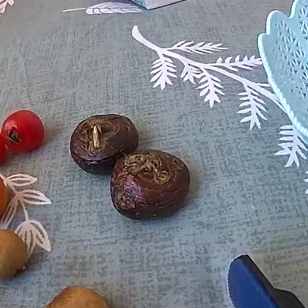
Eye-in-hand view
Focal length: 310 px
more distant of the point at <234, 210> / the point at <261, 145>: the point at <261, 145>
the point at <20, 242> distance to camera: 13.5 centimetres
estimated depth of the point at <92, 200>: 16.6 centimetres
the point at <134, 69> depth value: 24.6 centimetres
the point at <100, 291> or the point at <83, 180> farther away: the point at <83, 180>
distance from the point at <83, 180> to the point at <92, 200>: 1.6 centimetres
